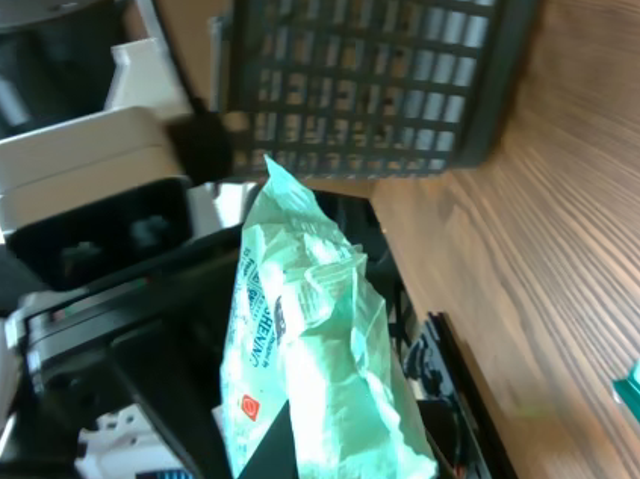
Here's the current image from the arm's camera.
pixel (x=578, y=12) depth (from camera): 0.373 metres.
farther one between pixel (x=46, y=464) and pixel (x=457, y=86): Pixel (x=457, y=86).
estimated 3D distance, pixel (x=477, y=168) to pixel (x=46, y=464): 0.467 metres.
nearer the camera, pixel (x=304, y=59) or pixel (x=477, y=168): Pixel (x=304, y=59).
pixel (x=487, y=56) depth from viewpoint: 0.448 metres.
depth to pixel (x=478, y=472): 0.427 metres.
pixel (x=487, y=56) / pixel (x=304, y=59) distance: 0.172 metres.
dist pixel (x=457, y=86) to pixel (x=578, y=12): 0.119 metres.
